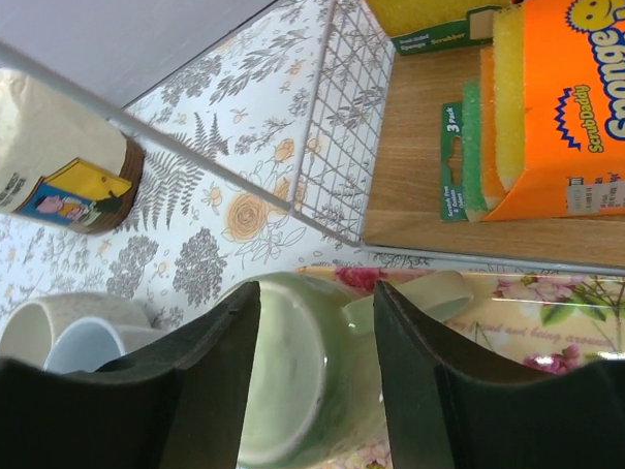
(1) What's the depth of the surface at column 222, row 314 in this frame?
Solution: ~10.9 cm.
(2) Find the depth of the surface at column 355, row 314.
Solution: ~16.0 cm.
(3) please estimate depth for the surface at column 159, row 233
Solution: ~36.5 cm.
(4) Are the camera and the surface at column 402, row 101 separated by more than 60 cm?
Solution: No.
